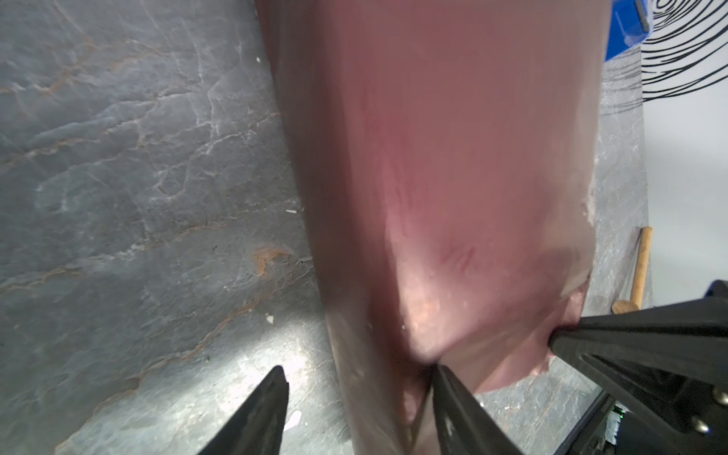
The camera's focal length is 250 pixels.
Q1. Estimate the camera's range to the surface at (322, 415). [inches]
A1. about 5.7 inches

Q2. The surface at (417, 353) further away than the surface at (273, 261)? (yes/no)
A2. no

Q3. Figure out whether the surface at (465, 117) or the surface at (283, 229) is nearer the camera.
A3. the surface at (465, 117)

Q4. How far away does the surface at (78, 296) sit from the point where this was shot? [inches]
A4. about 3.8 inches

Q5. How much distance separates the camera from the surface at (512, 370)? [inches]
A5. about 5.0 inches

